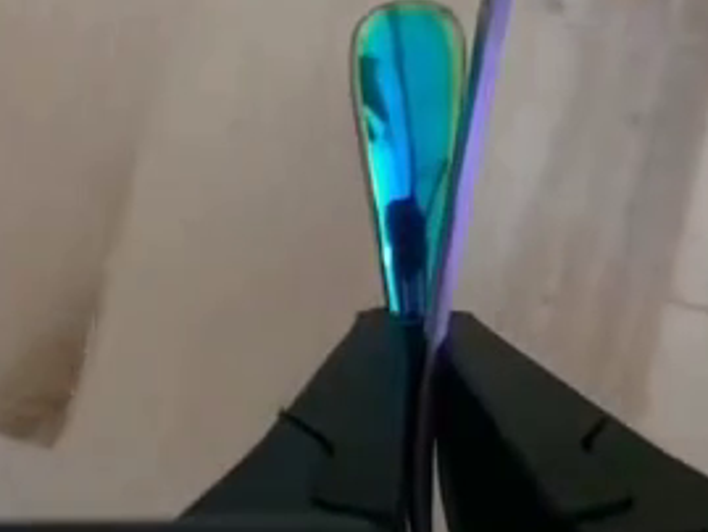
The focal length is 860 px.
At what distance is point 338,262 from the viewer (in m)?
0.145

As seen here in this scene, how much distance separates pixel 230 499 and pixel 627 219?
0.102m

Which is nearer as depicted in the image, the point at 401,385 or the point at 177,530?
the point at 177,530

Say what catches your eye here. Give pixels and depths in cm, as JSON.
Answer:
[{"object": "iridescent blue-green metal spoon", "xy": [404, 140], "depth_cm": 11.4}]

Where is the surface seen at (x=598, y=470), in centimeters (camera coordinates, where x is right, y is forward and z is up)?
(1.9, 6.7, -1.5)

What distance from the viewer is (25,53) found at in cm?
14.6

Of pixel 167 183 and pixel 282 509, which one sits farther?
pixel 167 183

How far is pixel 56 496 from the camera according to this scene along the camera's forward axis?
0.147 metres

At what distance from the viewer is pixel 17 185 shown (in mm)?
146

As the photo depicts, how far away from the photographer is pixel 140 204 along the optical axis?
0.146 metres

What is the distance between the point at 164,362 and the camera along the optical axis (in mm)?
146

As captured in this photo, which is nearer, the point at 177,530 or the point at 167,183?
the point at 177,530

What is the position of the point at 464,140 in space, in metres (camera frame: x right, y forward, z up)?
(0.015, 0.115, 0.017)

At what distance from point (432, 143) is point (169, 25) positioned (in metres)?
0.059

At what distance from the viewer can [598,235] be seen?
144 millimetres

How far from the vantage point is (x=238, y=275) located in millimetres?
146

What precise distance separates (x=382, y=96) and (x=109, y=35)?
5.9 centimetres

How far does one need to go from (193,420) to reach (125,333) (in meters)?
0.019
